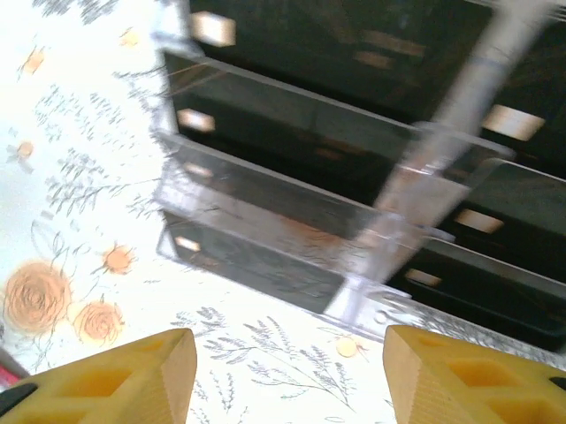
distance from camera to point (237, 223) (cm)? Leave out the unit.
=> 19.5
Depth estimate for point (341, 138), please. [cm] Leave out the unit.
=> 11.1
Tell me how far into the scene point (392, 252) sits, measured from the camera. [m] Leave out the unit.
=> 0.140
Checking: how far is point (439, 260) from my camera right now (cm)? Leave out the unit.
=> 12.7
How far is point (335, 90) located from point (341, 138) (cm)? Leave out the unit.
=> 1.5
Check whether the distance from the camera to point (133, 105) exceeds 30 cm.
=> no
